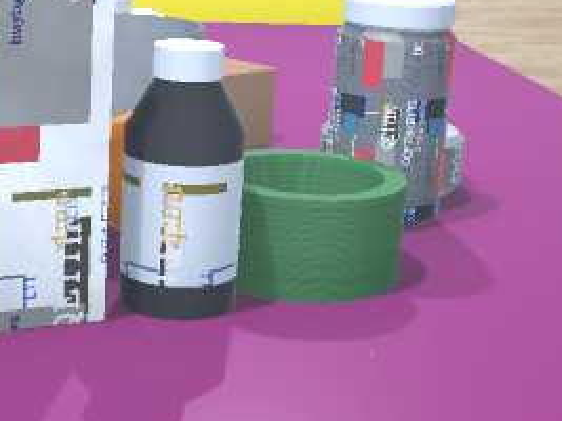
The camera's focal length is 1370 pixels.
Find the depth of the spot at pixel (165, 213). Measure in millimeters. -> 572
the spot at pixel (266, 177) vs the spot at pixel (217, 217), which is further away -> spot at pixel (266, 177)
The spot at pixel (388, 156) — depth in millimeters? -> 724
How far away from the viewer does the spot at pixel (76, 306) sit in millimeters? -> 569
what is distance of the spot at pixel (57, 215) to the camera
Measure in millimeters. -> 554
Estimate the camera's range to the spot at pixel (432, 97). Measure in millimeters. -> 723
